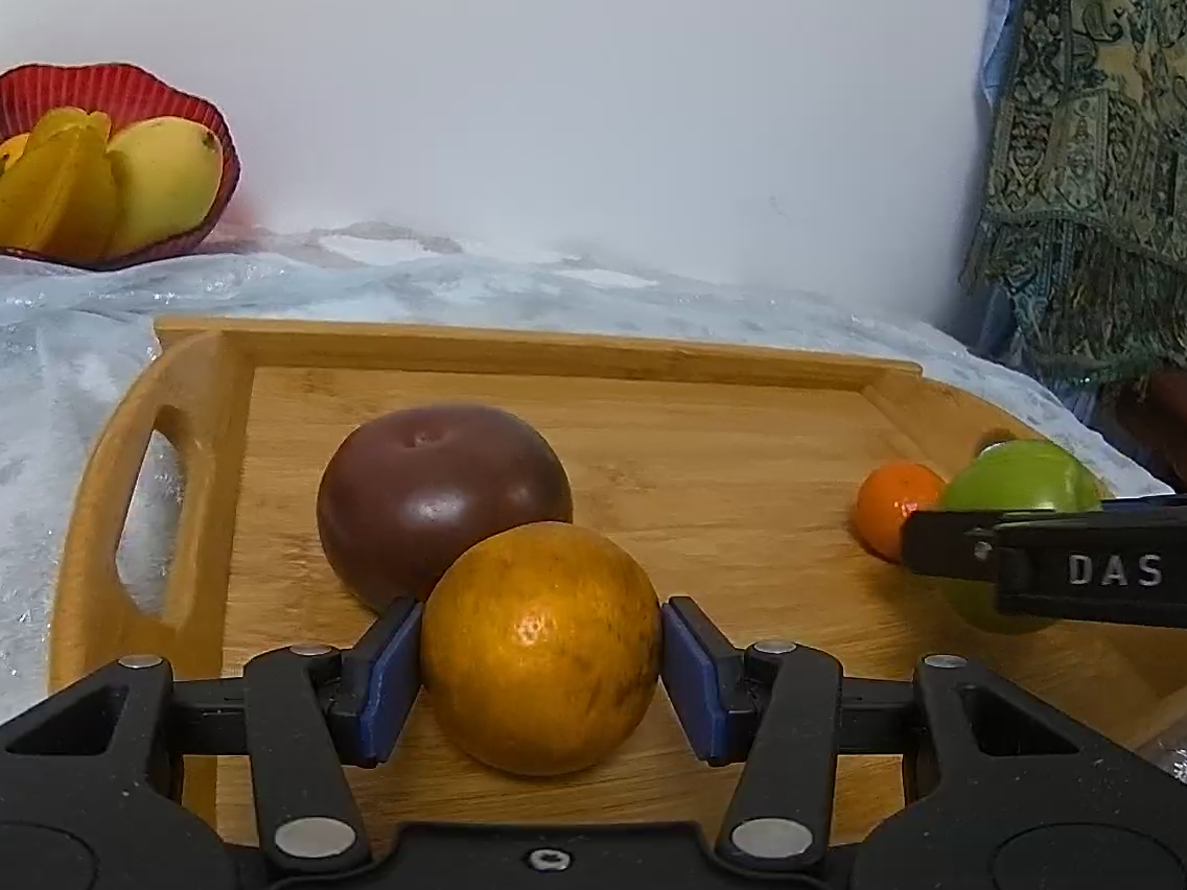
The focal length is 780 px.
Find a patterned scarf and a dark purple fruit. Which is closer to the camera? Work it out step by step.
Patterned scarf: at (1148, 79), depth ≈ 57.0 cm
Dark purple fruit: at (443, 492), depth ≈ 17.9 cm
Compare the depths: 17.9 < 57.0
Closer: dark purple fruit
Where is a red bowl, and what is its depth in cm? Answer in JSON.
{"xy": [30, 90], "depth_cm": 43.1}
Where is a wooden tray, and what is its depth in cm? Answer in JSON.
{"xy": [657, 367], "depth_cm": 35.5}
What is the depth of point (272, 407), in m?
0.279
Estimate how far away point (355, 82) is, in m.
0.573
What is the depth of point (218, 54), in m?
0.535
